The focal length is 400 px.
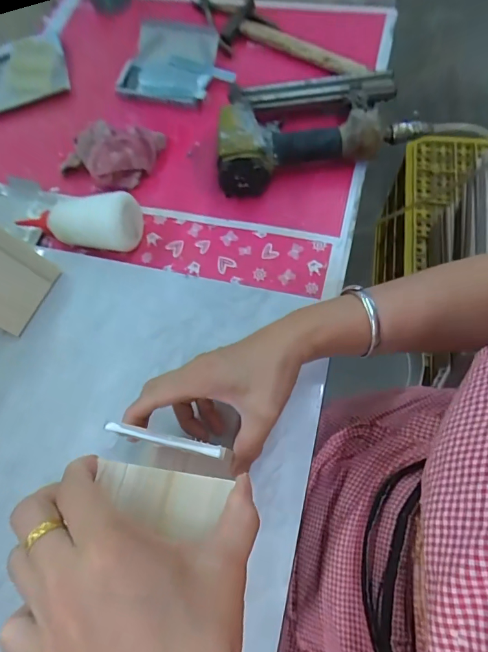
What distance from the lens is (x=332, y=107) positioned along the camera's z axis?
1.664 feet

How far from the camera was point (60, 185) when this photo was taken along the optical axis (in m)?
0.54

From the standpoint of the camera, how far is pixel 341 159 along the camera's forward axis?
1.567 feet

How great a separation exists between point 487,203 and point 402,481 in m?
0.53

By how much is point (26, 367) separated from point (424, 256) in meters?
0.80

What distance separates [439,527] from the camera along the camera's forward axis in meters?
0.20

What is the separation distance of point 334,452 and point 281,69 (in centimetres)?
56.8

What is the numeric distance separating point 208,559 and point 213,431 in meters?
0.17

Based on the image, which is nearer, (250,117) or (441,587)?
(441,587)

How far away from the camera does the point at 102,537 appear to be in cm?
18.8

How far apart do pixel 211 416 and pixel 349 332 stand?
148mm

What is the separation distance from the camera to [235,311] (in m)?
0.44

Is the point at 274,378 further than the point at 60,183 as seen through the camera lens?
No

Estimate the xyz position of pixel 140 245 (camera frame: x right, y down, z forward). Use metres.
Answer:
(-0.126, -0.098, 0.488)

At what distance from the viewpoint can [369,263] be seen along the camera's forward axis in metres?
1.14

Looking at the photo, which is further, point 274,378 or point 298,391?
point 298,391

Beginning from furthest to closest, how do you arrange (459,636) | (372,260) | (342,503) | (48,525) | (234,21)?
(372,260), (234,21), (342,503), (48,525), (459,636)

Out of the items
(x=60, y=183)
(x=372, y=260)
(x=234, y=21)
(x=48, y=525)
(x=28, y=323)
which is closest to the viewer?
(x=48, y=525)

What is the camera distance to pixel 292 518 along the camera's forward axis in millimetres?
357

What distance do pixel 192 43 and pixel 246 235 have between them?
0.33 metres

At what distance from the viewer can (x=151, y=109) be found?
1.875 ft

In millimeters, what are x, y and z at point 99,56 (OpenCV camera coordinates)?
(-223, -414, 618)

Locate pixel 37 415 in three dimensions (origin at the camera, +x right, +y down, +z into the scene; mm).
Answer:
(-210, 91, 407)
